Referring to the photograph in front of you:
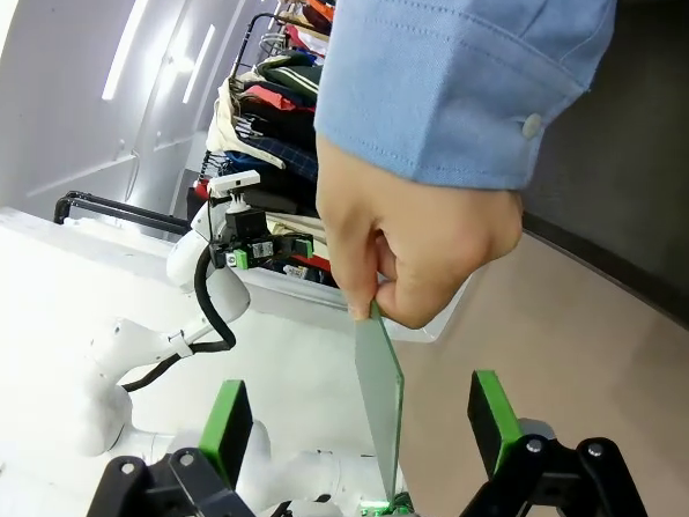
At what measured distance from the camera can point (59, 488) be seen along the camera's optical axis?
207.7 centimetres

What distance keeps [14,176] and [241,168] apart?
1350mm

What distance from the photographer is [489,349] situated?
49.9 cm

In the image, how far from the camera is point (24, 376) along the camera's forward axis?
1778 mm

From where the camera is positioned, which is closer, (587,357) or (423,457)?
(587,357)

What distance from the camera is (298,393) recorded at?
77.01 inches

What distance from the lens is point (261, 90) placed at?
1.576 m

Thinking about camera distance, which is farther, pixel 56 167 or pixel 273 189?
pixel 56 167

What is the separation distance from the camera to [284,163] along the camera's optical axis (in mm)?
1672

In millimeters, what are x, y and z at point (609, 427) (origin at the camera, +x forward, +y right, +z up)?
(287, 228, -145)

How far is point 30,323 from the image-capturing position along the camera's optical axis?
1.689 m

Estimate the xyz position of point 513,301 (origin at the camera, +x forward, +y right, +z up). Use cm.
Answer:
(48.0, 20.7, -5.2)

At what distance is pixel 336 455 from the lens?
0.844m

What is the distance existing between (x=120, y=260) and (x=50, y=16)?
53.33 inches

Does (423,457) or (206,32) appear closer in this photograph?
(423,457)

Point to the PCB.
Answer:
(382, 400)

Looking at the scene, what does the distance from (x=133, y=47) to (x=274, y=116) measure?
79.52 inches

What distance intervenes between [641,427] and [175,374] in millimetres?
1973
